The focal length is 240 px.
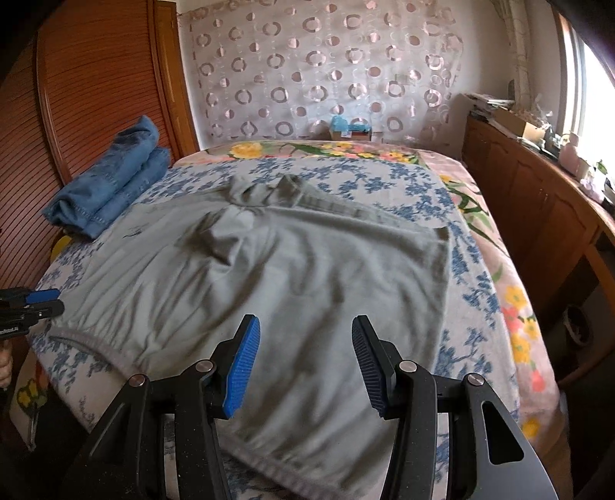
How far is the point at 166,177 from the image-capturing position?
1.357ft

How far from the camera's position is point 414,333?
0.16 metres

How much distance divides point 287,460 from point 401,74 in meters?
2.19

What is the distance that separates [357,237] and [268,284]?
0.10 meters

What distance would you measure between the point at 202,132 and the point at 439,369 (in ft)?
8.34

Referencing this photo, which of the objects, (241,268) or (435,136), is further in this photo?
(435,136)

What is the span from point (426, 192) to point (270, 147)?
1081 mm

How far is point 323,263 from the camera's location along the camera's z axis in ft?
0.68

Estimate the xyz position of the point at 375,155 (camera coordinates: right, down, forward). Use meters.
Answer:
(0.358, -0.557, 1.073)

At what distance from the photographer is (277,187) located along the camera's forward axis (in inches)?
11.83

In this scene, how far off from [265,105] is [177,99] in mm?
771

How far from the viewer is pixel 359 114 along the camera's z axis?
1.69 metres

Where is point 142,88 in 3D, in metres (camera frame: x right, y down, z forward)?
(-0.757, -0.861, 0.742)

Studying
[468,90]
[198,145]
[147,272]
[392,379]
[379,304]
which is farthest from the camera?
[198,145]

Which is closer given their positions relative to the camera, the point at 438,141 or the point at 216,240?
the point at 216,240

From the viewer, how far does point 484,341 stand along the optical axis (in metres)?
0.15

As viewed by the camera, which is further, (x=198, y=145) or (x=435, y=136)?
(x=198, y=145)

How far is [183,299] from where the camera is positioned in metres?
0.19

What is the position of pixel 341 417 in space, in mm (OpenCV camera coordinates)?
(23, 84, 121)

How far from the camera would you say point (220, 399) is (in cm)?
6.5

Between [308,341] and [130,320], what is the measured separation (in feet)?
0.52

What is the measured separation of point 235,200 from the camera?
0.30m

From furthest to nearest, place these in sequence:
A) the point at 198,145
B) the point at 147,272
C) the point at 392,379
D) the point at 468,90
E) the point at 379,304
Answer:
the point at 198,145 → the point at 468,90 → the point at 147,272 → the point at 379,304 → the point at 392,379
